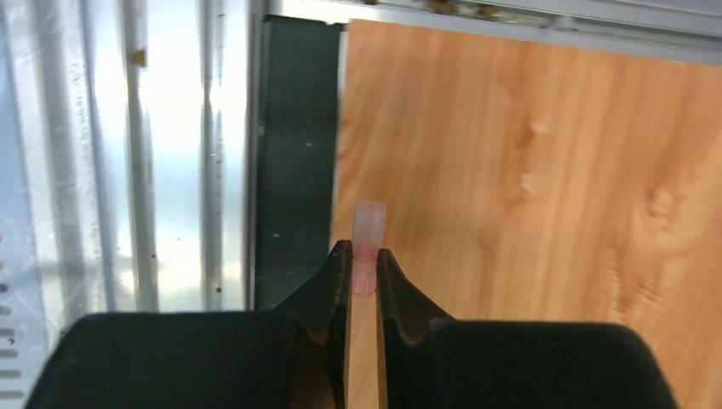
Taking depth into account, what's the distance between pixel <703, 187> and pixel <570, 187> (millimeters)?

roughly 74 mm

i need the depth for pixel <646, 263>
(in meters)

0.195 m or so.

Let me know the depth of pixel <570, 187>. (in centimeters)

The depth is 17.9 cm.

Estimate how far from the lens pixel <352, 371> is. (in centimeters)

19.4 cm or so.

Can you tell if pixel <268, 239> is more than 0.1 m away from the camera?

yes

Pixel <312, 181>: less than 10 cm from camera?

no

